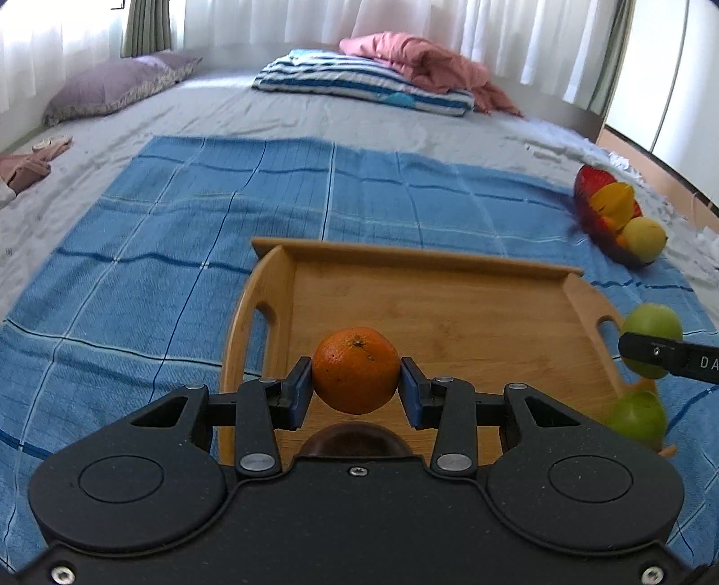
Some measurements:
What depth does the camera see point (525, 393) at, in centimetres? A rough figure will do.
That's 9 centimetres.
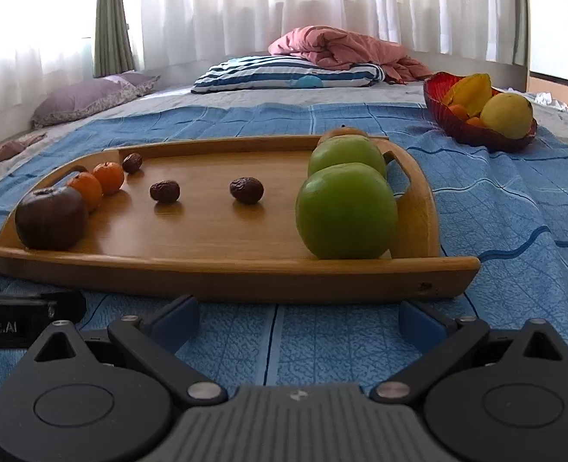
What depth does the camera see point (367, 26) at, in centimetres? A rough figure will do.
That's 137 centimetres.
